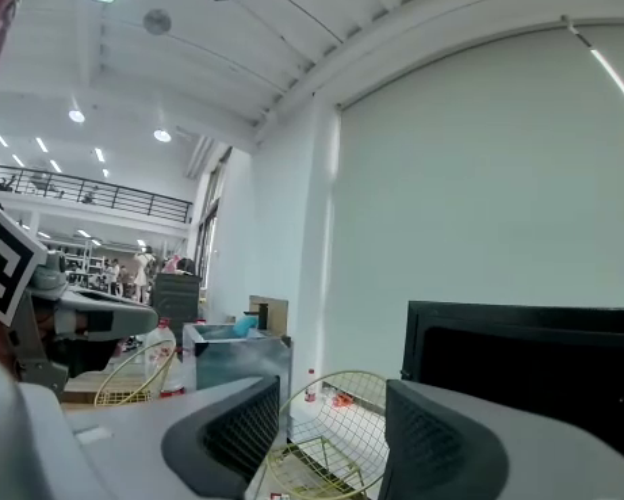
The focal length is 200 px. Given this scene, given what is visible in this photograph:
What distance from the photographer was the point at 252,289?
1.631 metres

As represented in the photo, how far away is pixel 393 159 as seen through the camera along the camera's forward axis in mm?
1115

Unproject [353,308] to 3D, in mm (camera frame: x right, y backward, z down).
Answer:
(237, -1117, 329)

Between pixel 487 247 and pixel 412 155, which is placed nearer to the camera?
pixel 487 247

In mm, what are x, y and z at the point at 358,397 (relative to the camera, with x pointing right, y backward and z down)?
(256, -990, 853)

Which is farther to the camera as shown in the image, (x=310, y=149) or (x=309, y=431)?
(x=310, y=149)

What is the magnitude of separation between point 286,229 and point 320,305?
562mm

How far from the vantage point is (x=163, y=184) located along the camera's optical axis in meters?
5.303

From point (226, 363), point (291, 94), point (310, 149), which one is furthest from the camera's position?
point (291, 94)

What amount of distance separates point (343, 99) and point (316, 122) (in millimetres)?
394

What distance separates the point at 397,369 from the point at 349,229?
84.0 cm

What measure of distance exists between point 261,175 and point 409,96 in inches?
55.59

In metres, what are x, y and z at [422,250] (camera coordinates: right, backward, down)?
(0.516, -0.884, -0.010)

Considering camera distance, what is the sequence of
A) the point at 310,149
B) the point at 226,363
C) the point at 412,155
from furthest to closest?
the point at 310,149
the point at 412,155
the point at 226,363

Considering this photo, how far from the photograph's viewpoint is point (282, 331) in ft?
3.911

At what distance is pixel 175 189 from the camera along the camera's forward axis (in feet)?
18.099

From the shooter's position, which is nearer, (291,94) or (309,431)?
(309,431)

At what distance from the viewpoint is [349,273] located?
119.7cm

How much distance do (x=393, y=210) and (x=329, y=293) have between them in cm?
63.0

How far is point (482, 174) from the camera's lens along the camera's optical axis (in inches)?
28.33

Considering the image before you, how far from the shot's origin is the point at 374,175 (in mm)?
1203

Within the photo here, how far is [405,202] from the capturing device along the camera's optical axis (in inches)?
39.57

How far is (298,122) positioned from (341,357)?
6.059 feet
